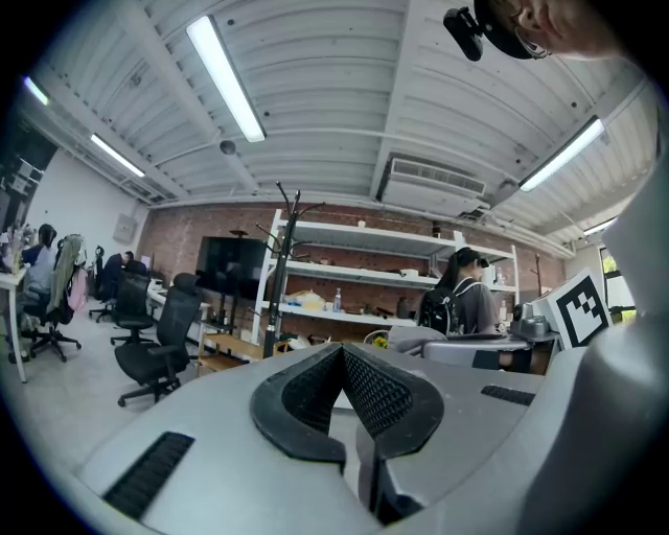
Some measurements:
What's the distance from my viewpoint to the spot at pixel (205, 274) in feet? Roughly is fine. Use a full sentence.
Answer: From where the picture was taken, the spot at pixel (205, 274) is about 5 ft away.
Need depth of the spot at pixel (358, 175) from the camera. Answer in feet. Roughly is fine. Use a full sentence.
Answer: The estimated depth of the spot at pixel (358, 175) from the camera is 7 ft.
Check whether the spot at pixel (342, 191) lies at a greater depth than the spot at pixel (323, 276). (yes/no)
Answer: yes
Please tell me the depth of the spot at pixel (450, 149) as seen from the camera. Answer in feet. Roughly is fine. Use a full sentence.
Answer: The spot at pixel (450, 149) is at a depth of 4 ft.
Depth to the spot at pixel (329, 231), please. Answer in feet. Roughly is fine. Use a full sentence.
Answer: The camera sees the spot at pixel (329, 231) at a depth of 5 ft.
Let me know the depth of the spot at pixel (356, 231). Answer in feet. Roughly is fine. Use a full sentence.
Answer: Measured from the camera, the spot at pixel (356, 231) is 5 ft away.
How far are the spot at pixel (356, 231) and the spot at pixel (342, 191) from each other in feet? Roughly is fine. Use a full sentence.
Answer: The straight-line distance between the spot at pixel (356, 231) and the spot at pixel (342, 191) is 4 ft.
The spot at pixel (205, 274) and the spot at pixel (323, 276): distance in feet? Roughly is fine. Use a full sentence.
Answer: The actual distance between the spot at pixel (205, 274) and the spot at pixel (323, 276) is close to 5 ft.
